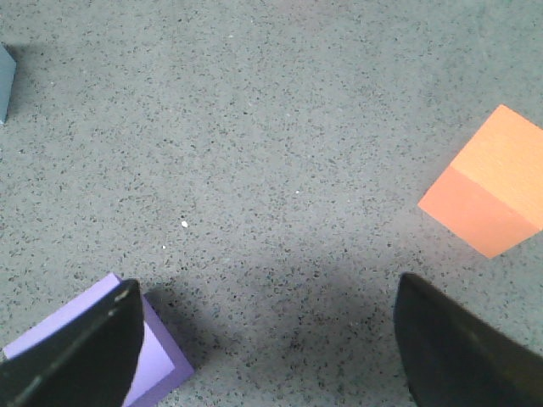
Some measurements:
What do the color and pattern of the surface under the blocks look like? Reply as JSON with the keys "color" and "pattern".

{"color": "gray", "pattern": "speckled"}

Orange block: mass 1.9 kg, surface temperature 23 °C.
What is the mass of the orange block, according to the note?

The orange block has a mass of 1.9 kg.

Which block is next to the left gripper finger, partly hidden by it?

The purple block

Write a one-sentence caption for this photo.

Colored blocks lie scattered on a speckled gray surface, seen from above a gripper.

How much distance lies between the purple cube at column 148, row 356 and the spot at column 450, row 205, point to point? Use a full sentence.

The purple cube at column 148, row 356 and the spot at column 450, row 205 sit about 20.3 centimeters from each other.

